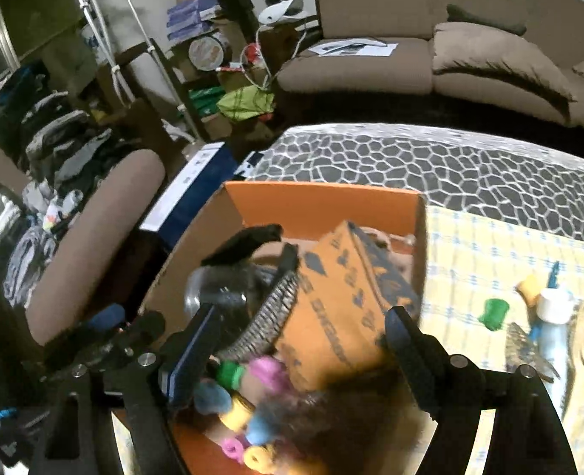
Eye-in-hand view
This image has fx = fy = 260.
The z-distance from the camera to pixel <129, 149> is 73.5 cm.
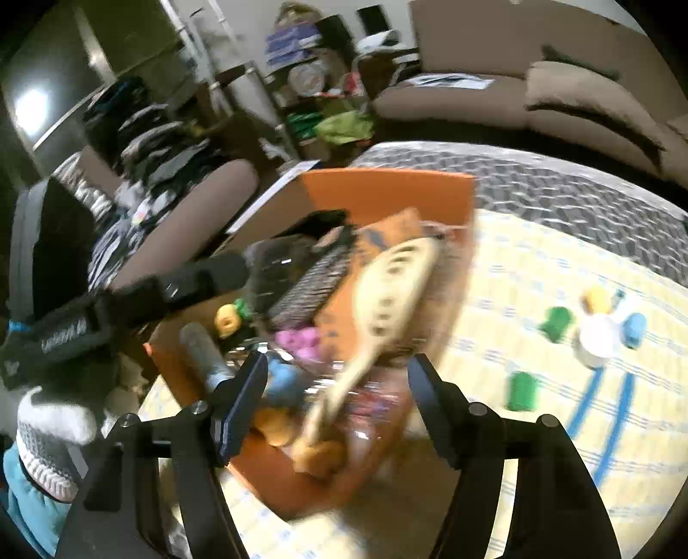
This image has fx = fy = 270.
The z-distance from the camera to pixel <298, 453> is 17.2 cm.
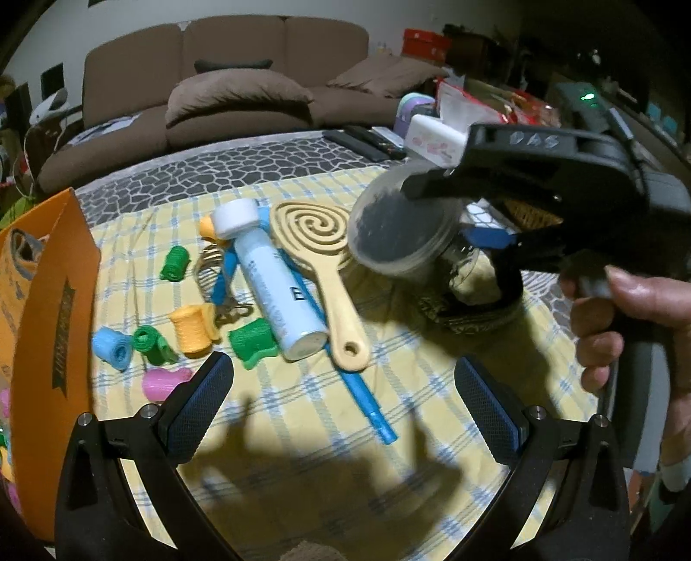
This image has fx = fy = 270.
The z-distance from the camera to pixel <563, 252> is 12.6 cm.
